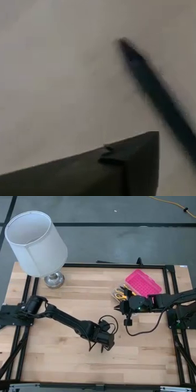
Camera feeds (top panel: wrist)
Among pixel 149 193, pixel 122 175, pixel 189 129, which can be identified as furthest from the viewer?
pixel 189 129

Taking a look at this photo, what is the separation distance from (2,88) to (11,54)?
1.5 cm

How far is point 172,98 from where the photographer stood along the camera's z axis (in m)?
0.124

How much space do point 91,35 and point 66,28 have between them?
11mm

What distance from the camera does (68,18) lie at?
5.11 inches

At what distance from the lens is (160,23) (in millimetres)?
126

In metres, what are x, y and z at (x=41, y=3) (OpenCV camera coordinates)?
(-0.023, -0.041, 0.131)

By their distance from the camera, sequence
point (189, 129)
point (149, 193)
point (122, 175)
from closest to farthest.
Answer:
point (122, 175) < point (149, 193) < point (189, 129)

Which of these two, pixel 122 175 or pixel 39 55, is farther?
pixel 39 55

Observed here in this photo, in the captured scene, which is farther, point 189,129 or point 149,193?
point 189,129

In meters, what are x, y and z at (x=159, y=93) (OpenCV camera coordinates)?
(0.028, -0.002, 0.124)

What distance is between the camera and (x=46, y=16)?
0.428 feet

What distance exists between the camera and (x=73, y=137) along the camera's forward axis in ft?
0.420

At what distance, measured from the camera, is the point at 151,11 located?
0.416ft

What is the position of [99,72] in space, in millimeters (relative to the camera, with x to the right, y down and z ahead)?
(1, -11, 128)

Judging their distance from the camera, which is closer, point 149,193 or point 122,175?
point 122,175

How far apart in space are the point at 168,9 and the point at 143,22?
0.043 feet

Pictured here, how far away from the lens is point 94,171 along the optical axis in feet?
0.206

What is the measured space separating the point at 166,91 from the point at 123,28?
0.034 metres

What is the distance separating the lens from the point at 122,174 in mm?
69

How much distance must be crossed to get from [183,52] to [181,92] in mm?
18

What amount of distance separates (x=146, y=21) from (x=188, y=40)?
21 mm

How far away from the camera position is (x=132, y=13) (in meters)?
0.128
